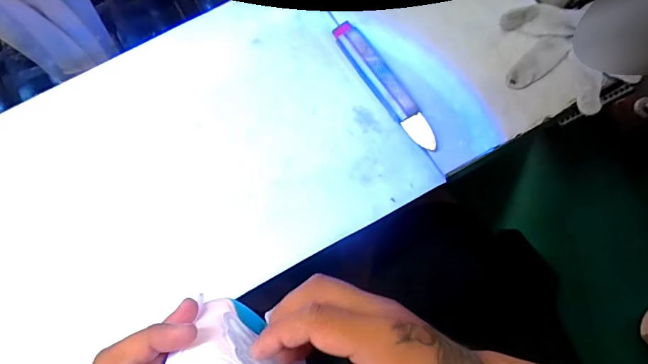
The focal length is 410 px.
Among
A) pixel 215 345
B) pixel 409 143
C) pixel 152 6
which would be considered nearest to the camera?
pixel 215 345

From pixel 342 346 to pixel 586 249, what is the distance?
106.2 cm

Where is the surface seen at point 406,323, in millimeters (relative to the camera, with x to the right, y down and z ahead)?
(48, 82, 237)

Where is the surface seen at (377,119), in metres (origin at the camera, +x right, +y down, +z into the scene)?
(0.054, -0.063, 0.411)

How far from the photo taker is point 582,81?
0.410 meters

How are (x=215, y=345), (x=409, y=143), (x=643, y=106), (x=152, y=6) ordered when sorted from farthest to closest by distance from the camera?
(x=643, y=106)
(x=152, y=6)
(x=409, y=143)
(x=215, y=345)

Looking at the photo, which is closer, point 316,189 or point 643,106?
point 316,189

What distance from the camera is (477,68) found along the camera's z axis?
426 mm

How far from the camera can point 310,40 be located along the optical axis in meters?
0.436

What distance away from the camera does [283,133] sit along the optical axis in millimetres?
423

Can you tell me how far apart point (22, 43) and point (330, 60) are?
310 mm

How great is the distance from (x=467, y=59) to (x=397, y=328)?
0.314 m

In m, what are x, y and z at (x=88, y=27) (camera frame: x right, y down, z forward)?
(-0.242, -0.159, 0.419)

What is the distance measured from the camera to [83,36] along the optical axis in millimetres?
427

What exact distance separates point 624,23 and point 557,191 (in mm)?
521

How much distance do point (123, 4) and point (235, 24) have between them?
18.3 centimetres

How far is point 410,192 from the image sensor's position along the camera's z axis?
39.1cm

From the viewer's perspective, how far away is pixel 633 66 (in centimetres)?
114.1

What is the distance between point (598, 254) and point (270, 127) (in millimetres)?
999

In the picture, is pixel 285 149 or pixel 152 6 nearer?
pixel 285 149

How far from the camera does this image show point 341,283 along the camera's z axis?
0.267m

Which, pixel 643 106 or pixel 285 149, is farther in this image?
pixel 643 106

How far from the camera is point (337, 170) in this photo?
1.332 ft
